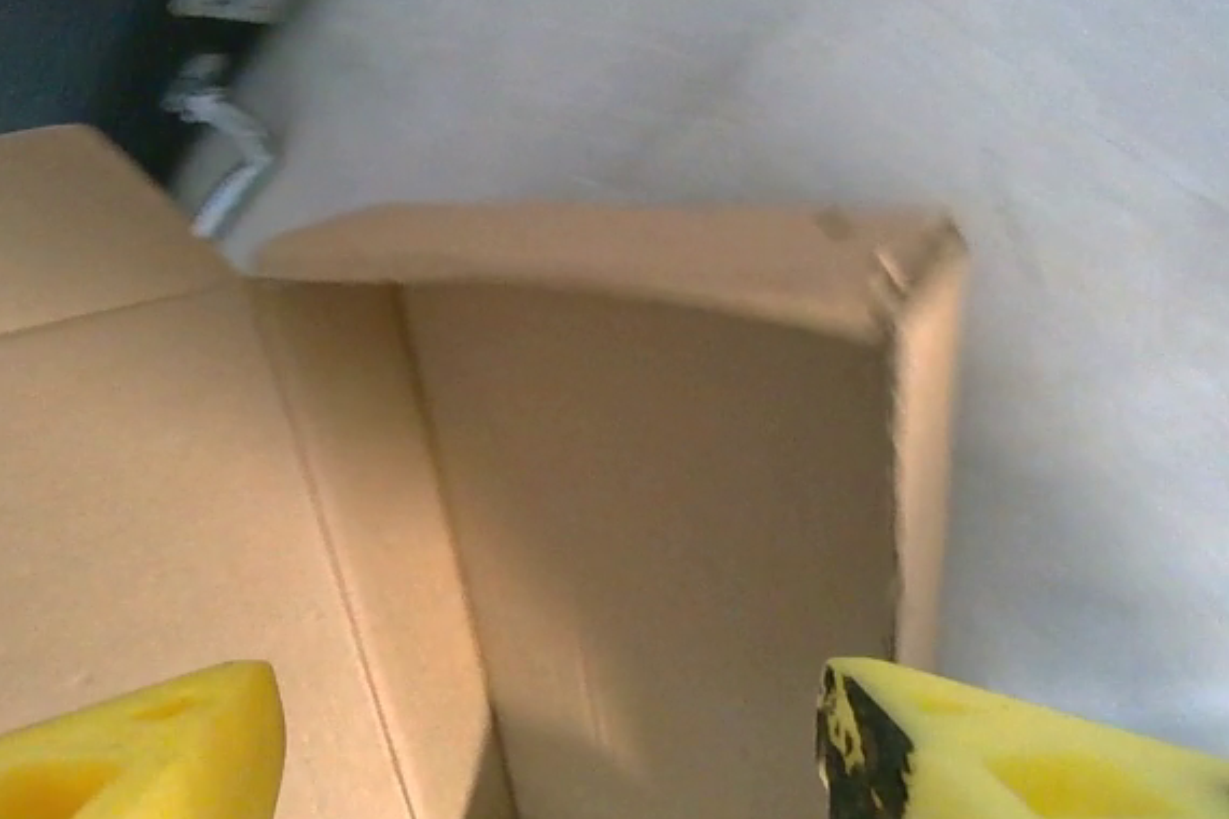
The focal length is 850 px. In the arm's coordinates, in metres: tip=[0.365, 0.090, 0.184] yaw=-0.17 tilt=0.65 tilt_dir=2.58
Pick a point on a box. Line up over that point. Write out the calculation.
Box: pixel (546, 490)
Spot straight below the gripper: (912, 395)
Error right in the image ≈ -0.100 m
Error up in the image ≈ -0.038 m
Image right, in the arm's axes = (cos(yaw), sin(yaw)) = (cos(-0.17), sin(-0.17)) = (0.986, -0.169)
Image up, in the arm's axes = (-sin(yaw), cos(yaw)) = (0.169, 0.986)
Move = error right × image right + error up × image up = -0.100 × (0.986, -0.169) + (-0.038) × (0.169, 0.986) = (-0.105, -0.021) m
Target = tip + move = (0.365, 0.090) + (-0.105, -0.021) = (0.260, 0.069) m
Length of the move = √((-0.105)² + (-0.021)²) = 0.107 m
Lined up before moving (within 0.02 m)? 0.107 ≥ 0.02, so no
